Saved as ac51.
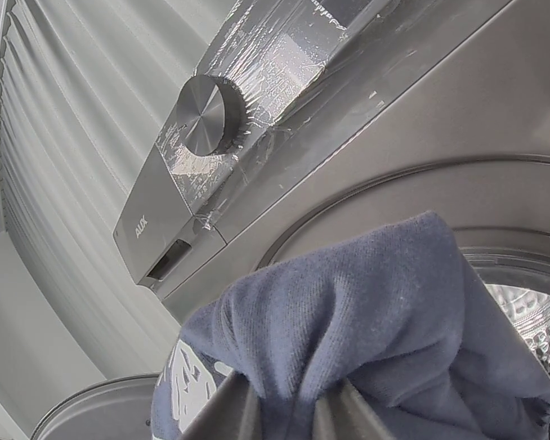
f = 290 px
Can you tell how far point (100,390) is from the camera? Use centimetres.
29.2 centimetres.
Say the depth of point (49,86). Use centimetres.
123.6 centimetres.
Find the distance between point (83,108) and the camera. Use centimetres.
112.2 centimetres.
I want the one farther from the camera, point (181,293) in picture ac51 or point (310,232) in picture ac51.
Point (181,293) in picture ac51.
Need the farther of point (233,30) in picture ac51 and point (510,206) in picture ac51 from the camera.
Point (233,30) in picture ac51.
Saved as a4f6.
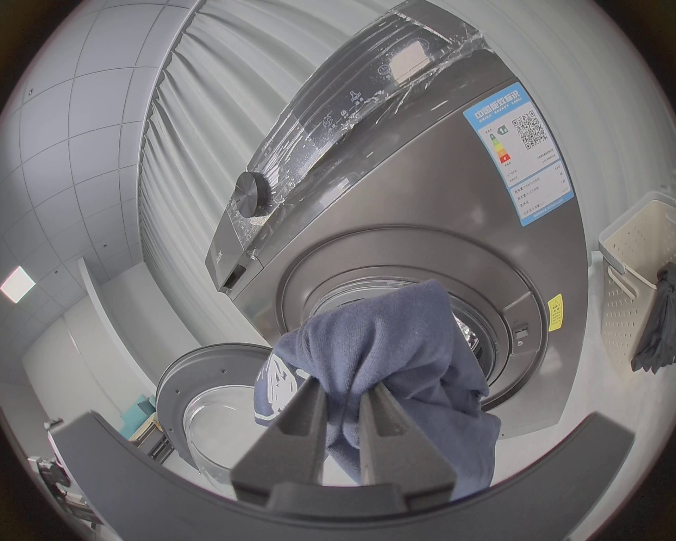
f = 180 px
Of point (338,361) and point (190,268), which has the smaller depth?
Point (338,361).
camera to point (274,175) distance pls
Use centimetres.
19.1 centimetres.
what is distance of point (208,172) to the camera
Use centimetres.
88.5 centimetres.
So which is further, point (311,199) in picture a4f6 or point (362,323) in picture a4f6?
Point (311,199) in picture a4f6.
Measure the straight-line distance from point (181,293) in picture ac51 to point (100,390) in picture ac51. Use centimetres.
15.9 centimetres.
